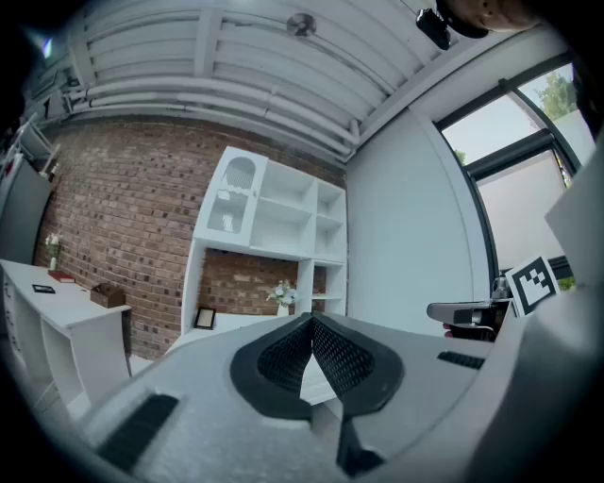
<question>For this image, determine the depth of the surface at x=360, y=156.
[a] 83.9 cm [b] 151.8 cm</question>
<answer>[b] 151.8 cm</answer>
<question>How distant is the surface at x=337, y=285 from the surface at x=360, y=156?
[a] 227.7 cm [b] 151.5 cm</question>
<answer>[b] 151.5 cm</answer>
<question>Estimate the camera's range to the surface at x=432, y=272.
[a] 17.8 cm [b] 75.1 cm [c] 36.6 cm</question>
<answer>[b] 75.1 cm</answer>
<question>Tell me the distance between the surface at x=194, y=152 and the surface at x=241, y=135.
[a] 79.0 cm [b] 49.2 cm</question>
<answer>[b] 49.2 cm</answer>
